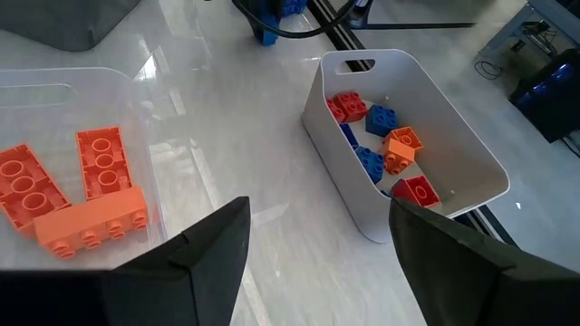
Operator: From the wrist camera, does the red block at [413, 188] show up left or right of the gripper?
Robot: The red block at [413, 188]? right.
Operator: How far off are the gripper fingertips from the orange block at [100, 141]?
Robot: Distance is 19.8 cm.
Operator: Camera view: the white bin at [462, 168] left or right of the gripper?
Robot: Right, no doubt.
Operator: What's the forward offset of the white bin at [462, 168] from the fingertips along the tool axis?
Robot: Still 20.2 cm.
